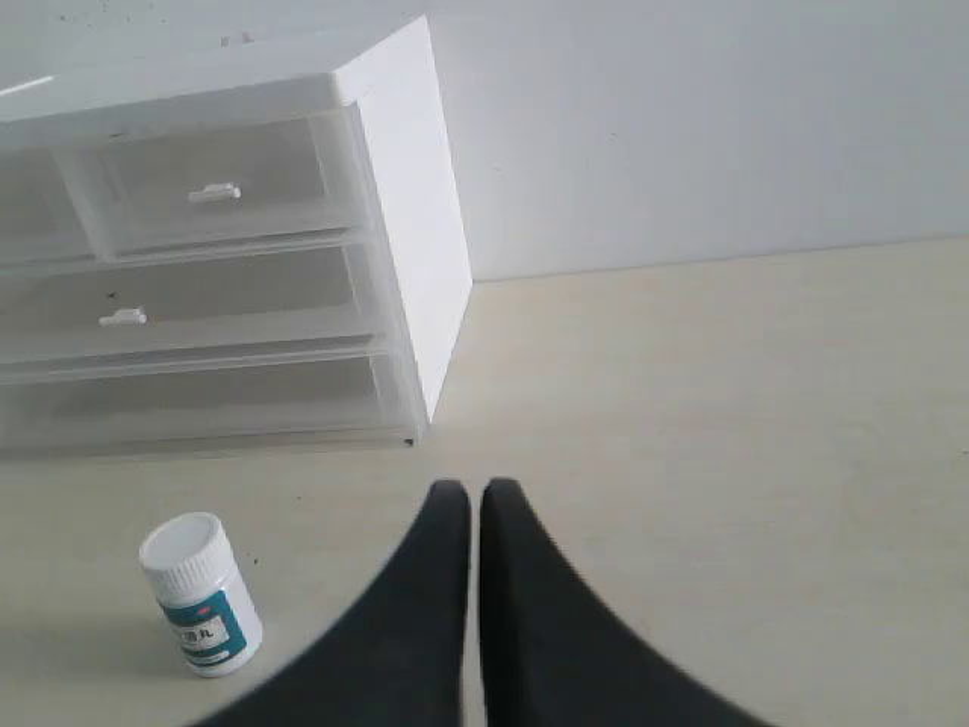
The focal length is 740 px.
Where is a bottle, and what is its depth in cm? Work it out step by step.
Pixel: (202, 595)
Opposite edges: (170, 520), (235, 669)
Apparent span = sqrt((235 - 170)^2 + (669 - 520)^2) = 163 px
True span ≈ 7.7 cm
Depth = focal length * true span / apparent span = 740 * 7.7 / 163 = 35.0 cm
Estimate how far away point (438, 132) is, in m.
0.611
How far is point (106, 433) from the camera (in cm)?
54.8
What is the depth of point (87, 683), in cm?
36.4
